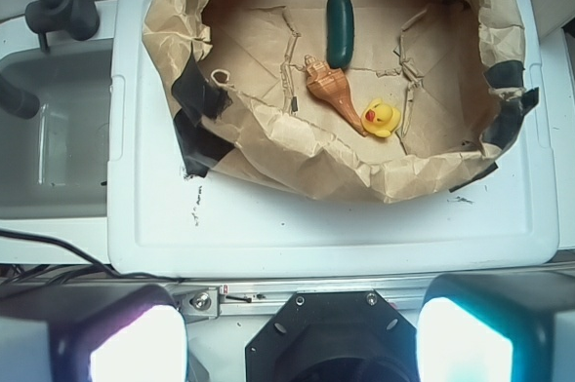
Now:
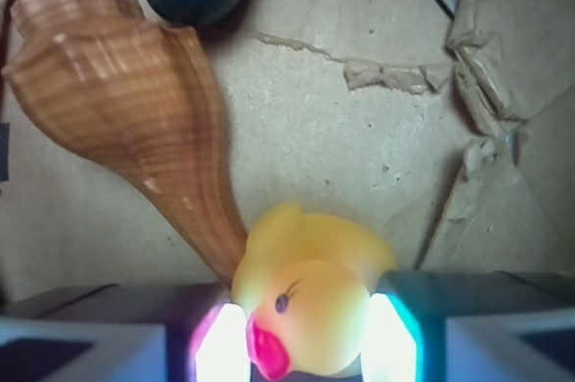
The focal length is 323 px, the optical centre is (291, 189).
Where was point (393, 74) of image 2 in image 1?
[388, 72]
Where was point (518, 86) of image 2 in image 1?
[419, 69]
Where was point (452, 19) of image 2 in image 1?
[399, 56]
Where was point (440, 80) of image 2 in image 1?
[399, 71]
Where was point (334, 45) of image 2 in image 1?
[372, 67]
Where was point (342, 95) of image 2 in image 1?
[376, 79]
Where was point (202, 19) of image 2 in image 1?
[345, 66]
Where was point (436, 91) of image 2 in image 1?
[399, 74]
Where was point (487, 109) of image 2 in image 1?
[412, 75]
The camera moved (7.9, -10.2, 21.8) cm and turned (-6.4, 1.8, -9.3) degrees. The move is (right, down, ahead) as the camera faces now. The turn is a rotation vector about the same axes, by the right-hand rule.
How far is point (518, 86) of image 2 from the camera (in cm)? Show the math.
Same point in image 1: (419, 69)
Lens distortion: too large to triangulate
Depth ≈ 7.2 cm
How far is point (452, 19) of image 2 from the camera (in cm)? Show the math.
Same point in image 1: (399, 56)
Lens distortion: too large to triangulate
Depth ≈ 7.3 cm
